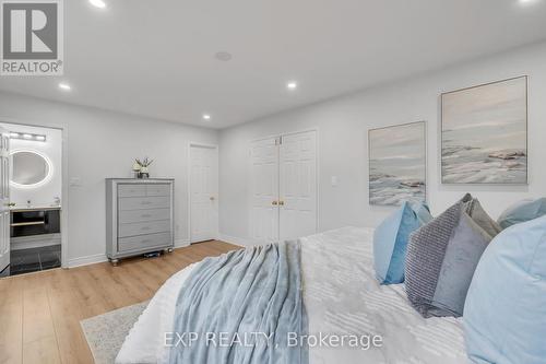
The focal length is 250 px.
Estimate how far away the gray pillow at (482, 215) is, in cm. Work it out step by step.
Endpoints: (463, 196), (497, 234)
True size ≈ 24.3 cm
Size in pixels = √((497 - 463)² + (234 - 196)²) = 51 px
Distance = focal length × true size / size in pixels = 250 × 24.3 / 51 = 119.1 cm
